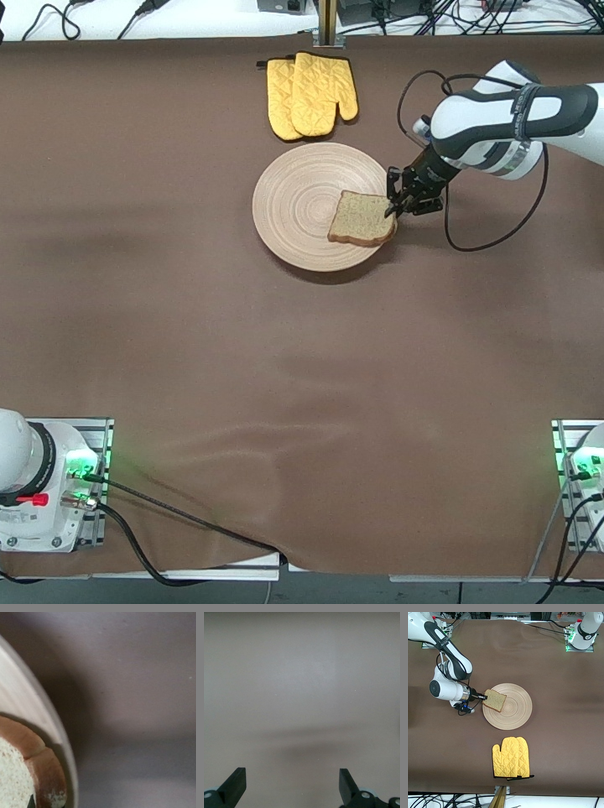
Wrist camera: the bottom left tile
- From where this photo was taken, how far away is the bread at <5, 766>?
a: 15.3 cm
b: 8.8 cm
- a
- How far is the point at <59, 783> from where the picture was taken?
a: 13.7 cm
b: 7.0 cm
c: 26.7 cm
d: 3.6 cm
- a
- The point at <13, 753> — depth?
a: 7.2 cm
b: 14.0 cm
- b
